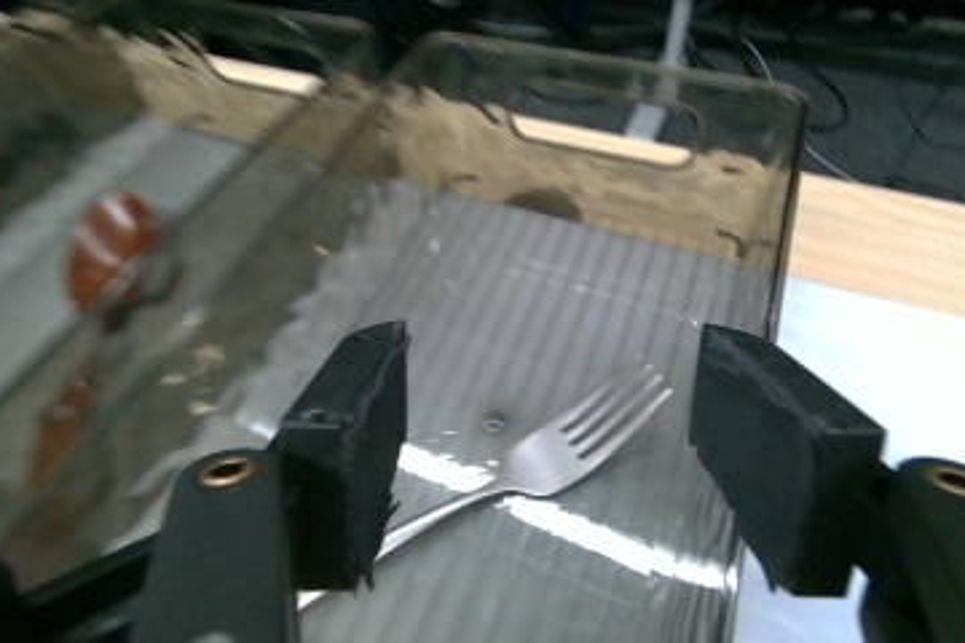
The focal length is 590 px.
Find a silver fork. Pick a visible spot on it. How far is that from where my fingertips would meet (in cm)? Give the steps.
Where the fingertips would meet: at (538, 355), depth ≈ 11.2 cm
Silver fork: at (561, 451), depth ≈ 21.1 cm
Forward = object depth − fingertip depth = 21.1 − 11.2 = 9.9 cm
Right of the fingertips ≈ 1.6 cm
Down from the fingertips ≈ 4.1 cm
Distance = √(forward² + right² + down²) = √(9.9² + 1.6² + 4.1²) = 10.8 cm
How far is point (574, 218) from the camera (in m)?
0.28
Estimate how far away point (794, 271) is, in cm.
24.8
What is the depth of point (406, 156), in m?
0.26
